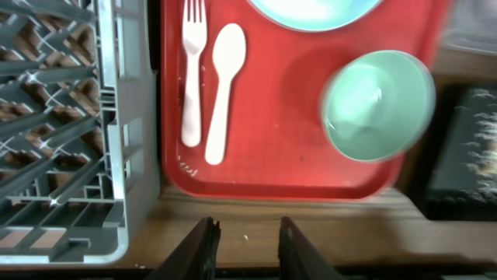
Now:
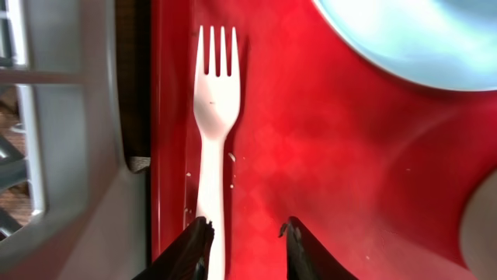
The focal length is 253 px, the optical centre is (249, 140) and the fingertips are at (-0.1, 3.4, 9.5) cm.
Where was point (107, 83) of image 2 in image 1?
[144, 15]
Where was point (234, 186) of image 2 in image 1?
[205, 85]
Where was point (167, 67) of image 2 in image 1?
[169, 16]
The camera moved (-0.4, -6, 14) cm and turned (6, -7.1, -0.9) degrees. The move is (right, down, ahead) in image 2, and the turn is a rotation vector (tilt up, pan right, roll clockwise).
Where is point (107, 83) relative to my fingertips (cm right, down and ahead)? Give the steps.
Match in image 1: (144, 15)
Lens distortion: small
Without the rotation = (144, 15) rotated by (-6, 7.1, 0.9) degrees = (184, 49)
Disparity in x = 184 − 107 = 77 px
Pixels from centre = 184 − 249 = -65 px
Depth = (focal length × move right − pixels from centre × move ahead) / disparity = (253 × (-0.4) − (-65) × 14) / 77 = (-101.2 − (-910)) / 77 = 808.8 / 77 = 10.5 cm
Right of the camera = (x − centre x) × depth / focal length = (107 − 249) × 10.5 / 253 = -5.9 cm
Down from the camera = (y − centre y) × depth / focal length = (83 − 140) × 10.5 / 253 = -2.4 cm
Offset = (right, down, depth) − fingertips = (-5.9, -2.4, 10.5) − (-0.1, 3.4, 9.5) = (-5.8, -5.8, 1.0) cm
Would the fingertips close on that exact spot? no
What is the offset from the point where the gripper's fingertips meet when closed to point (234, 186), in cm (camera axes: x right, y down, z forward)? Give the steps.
Match in image 1: (205, 85)
Lens distortion: small
Without the rotation = (205, 85) rotated by (-6, 7.1, 0.9) degrees = (238, 112)
Disparity in y = 112 − 186 = -74 px
Pixels from centre = 112 − 140 = -28 px
Depth = (focal length × move down − pixels from centre × move ahead) / disparity = (253 × (-6) − (-28) × 14) / (-74) = (-1518 − (-392)) / (-74) = -1126 / (-74) = 15.2 cm
Right of the camera = (x − centre x) × depth / focal length = (234 − 249) × 15.2 / 253 = -0.9 cm
Down from the camera = (y − centre y) × depth / focal length = (186 − 140) × 15.2 / 253 = 2.8 cm
Offset = (right, down, depth) − fingertips = (-0.9, 2.8, 15.2) − (-0.1, 3.4, 9.5) = (-0.8, -0.6, 5.7) cm
Would the fingertips close on that exact spot? no
